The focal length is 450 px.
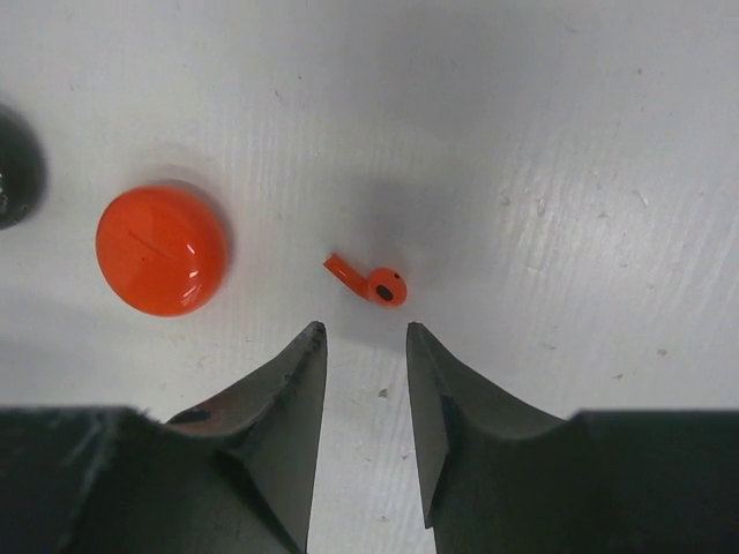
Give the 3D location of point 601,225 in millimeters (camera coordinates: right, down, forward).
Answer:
(76, -18, 148)

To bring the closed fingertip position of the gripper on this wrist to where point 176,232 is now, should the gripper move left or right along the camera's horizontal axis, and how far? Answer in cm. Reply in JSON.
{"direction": "left", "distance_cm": 6.6}

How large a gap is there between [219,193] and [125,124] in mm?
45

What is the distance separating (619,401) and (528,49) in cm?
12.5

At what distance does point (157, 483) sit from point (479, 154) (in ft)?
0.449

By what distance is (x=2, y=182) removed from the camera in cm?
16.6

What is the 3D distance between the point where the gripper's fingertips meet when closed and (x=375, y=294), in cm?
1.8

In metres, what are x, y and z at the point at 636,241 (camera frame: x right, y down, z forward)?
(0.088, -0.013, 0.147)

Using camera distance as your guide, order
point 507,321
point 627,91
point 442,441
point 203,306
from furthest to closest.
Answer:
point 203,306 > point 507,321 > point 627,91 > point 442,441

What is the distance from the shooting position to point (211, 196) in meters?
0.170

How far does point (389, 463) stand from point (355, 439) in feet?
0.058

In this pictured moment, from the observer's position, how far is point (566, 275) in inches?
6.06

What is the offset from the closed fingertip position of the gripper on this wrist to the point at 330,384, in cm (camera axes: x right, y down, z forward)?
(-1.5, 2.5, 3.2)

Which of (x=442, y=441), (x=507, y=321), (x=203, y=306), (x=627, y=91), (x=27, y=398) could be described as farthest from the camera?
(x=27, y=398)

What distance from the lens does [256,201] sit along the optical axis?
0.167 meters

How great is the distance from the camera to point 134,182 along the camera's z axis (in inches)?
6.85

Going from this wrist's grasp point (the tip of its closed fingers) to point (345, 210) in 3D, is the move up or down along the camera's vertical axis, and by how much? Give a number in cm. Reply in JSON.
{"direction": "up", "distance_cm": 4.3}

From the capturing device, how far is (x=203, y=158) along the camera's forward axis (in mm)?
167

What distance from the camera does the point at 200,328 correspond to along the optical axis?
186mm

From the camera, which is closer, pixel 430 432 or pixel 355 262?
pixel 430 432

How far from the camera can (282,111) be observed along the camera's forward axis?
157 mm

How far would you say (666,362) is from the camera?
0.509 feet

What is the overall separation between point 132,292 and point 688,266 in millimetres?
193

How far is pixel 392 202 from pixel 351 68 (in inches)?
1.83

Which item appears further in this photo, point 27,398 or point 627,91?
point 27,398

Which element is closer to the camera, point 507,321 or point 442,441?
point 442,441

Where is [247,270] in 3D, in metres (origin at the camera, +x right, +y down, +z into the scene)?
(-0.048, -0.004, 0.175)
